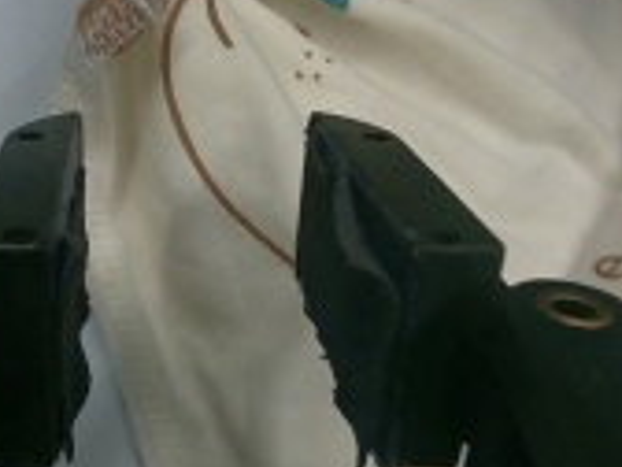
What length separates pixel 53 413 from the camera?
7.8 cm

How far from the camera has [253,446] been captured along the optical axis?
0.371ft

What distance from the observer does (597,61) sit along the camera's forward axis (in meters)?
0.20

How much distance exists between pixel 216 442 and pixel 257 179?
0.131 ft

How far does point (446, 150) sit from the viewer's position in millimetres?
170

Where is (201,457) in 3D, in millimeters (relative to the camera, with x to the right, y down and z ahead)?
(-18, 35, 127)

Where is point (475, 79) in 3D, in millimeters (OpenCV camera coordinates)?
(32, -31, 172)

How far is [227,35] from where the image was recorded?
12.7 centimetres

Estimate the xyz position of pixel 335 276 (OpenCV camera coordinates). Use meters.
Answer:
(0.002, 0.005, 0.089)

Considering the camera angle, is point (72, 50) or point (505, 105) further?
point (505, 105)

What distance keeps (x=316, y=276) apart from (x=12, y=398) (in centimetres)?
3.7

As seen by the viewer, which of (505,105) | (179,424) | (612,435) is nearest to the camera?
(612,435)

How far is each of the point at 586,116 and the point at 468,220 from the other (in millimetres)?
109

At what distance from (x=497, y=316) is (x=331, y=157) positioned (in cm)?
2.9

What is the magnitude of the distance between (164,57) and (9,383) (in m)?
0.06

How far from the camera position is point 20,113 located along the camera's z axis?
0.15 metres

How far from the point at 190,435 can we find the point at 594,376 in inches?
2.94

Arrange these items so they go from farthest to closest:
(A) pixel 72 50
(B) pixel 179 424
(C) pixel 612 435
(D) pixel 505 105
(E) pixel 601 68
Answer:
(E) pixel 601 68 > (D) pixel 505 105 > (A) pixel 72 50 > (B) pixel 179 424 > (C) pixel 612 435

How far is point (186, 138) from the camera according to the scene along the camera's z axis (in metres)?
0.12

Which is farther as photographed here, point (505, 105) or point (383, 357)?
point (505, 105)

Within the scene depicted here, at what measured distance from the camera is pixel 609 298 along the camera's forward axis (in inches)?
3.25

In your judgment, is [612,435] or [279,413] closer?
[612,435]

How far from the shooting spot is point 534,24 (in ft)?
0.63
